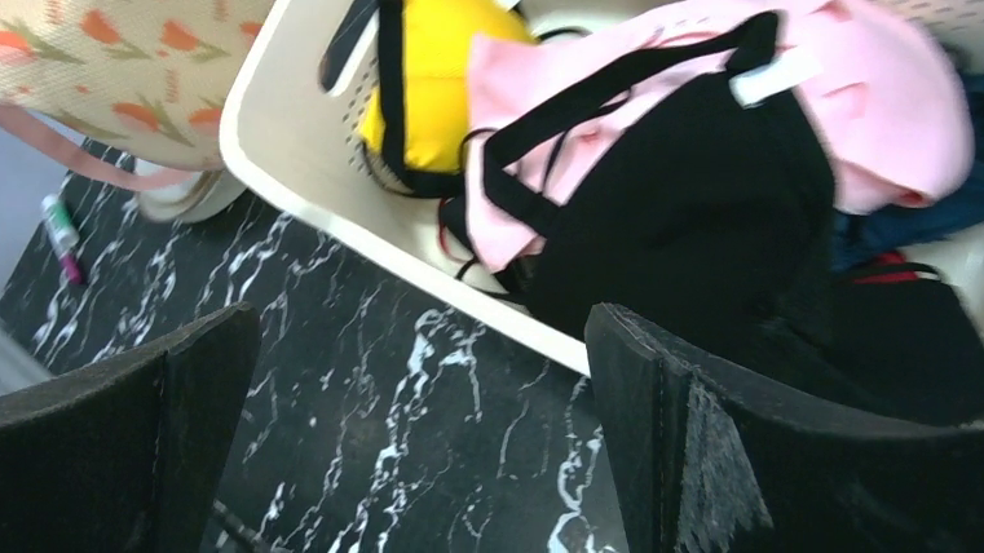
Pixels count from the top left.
When packing items in order from the camera's right side to its left side, would the gripper be packed before the pink strap at [22, 125]?
1. yes
2. no
1.

Which edge of the photo, left or right, is the pink strap at [22, 125] farther from?
1. right
2. left
1.

